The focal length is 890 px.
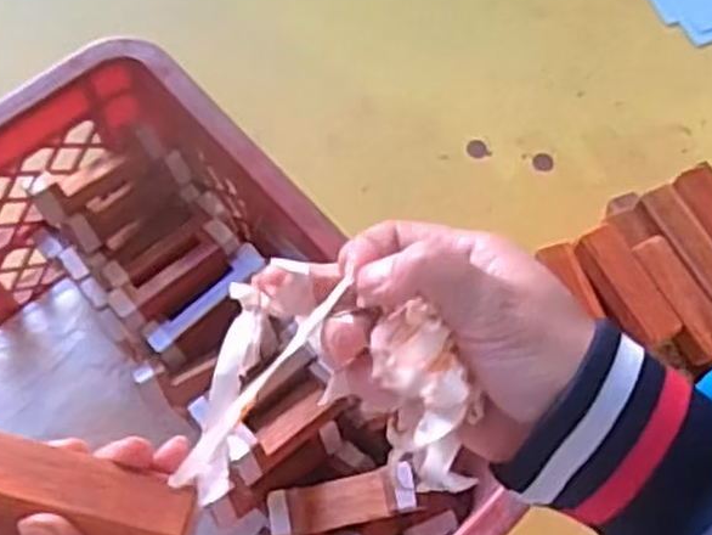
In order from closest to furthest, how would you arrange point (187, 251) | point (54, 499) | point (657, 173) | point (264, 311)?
point (54, 499), point (264, 311), point (187, 251), point (657, 173)

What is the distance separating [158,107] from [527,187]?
0.281 m

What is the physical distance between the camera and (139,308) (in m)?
0.481

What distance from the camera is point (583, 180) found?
655mm

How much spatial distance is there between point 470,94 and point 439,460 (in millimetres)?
454

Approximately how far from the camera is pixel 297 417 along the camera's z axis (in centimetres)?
46.0

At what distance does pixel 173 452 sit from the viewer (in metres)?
0.293

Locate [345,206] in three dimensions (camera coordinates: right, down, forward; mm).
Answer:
(-7, -44, 635)

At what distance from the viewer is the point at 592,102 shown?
682 millimetres

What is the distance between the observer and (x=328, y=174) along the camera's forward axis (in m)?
0.649

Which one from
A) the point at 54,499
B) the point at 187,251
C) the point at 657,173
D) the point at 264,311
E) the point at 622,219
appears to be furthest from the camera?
the point at 657,173

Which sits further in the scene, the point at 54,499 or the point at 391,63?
the point at 391,63

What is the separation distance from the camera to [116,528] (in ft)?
0.884

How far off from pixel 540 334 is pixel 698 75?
50.1 centimetres

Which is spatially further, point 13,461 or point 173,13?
point 173,13

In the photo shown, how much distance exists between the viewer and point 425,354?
282 mm

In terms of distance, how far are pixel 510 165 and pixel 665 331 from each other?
189 mm

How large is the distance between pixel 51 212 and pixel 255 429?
6.65 inches

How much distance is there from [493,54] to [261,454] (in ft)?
1.300

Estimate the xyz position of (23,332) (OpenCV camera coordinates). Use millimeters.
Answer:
(-219, 43, 584)

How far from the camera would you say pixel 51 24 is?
0.687 meters

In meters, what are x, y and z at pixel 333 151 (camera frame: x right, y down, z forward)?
(-0.017, -0.087, 0.660)

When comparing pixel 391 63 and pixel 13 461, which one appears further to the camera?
pixel 391 63
